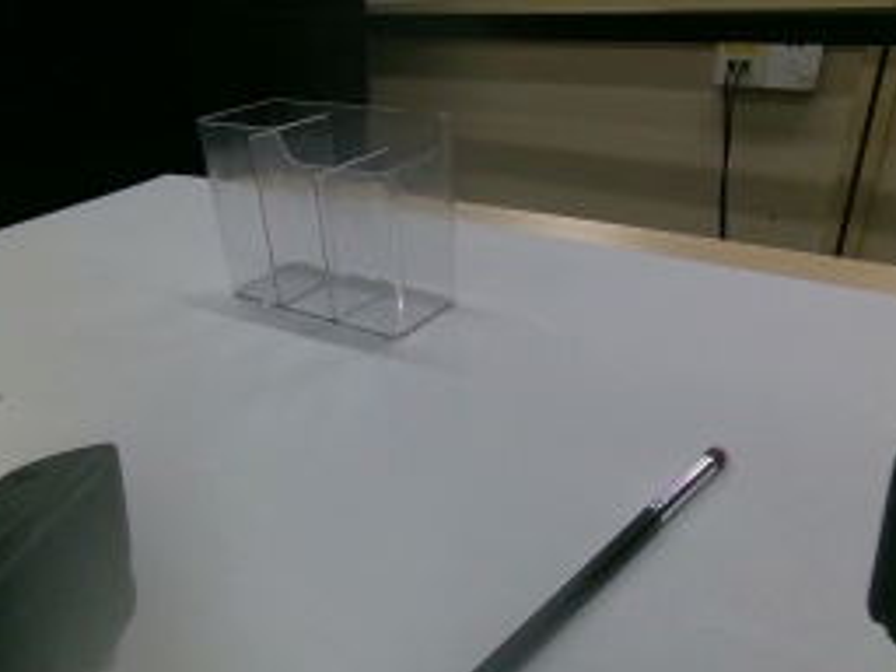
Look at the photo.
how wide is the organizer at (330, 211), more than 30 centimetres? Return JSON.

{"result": false}

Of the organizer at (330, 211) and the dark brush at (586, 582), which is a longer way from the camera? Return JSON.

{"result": "organizer"}

